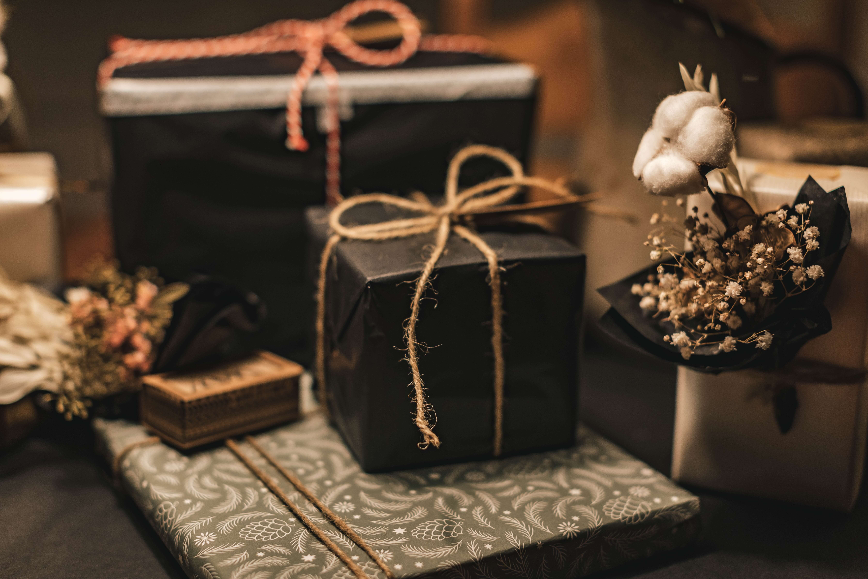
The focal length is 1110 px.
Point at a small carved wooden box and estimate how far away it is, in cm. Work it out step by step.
Pixel: (220, 400)
Edges: (141, 416), (297, 384)
Apparent size = √((297 - 141)² + (416 - 384)²) = 159 px
Actual size ≈ 7.6 cm
Depth = focal length × actual size / apparent size = 1110 × 7.6 / 159 = 53.1 cm
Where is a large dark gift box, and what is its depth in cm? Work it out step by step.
Pixel: (264, 186)
Edges: (111, 203), (535, 92)
Apparent size = √((535 - 111)² + (203 - 92)²) = 438 px
Actual size ≈ 23.7 cm
Depth = focal length × actual size / apparent size = 1110 × 23.7 / 438 = 60.1 cm
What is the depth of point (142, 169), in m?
0.578
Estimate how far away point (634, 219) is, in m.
0.631
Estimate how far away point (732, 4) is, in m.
0.668
